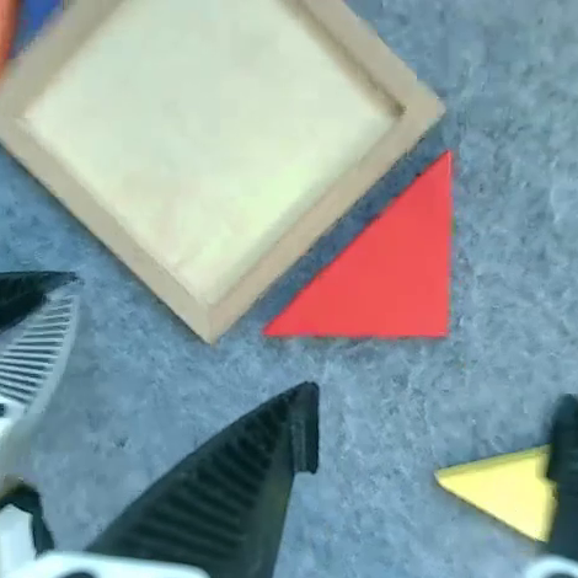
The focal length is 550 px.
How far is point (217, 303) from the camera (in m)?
0.206
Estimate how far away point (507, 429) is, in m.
0.213
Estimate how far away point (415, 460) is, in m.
0.216
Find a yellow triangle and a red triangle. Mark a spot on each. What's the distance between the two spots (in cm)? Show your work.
Yellow triangle: at (503, 486), depth ≈ 20.7 cm
Red triangle: at (392, 269), depth ≈ 20.3 cm
Difference in the image plane ≈ 9.1 cm
Depth difference = 20.7 − 20.3 = 0.4 cm
Total distance = √(difference in the image plane² + depth difference²) = √(9.1² + 0.4²) = 9.1 cm
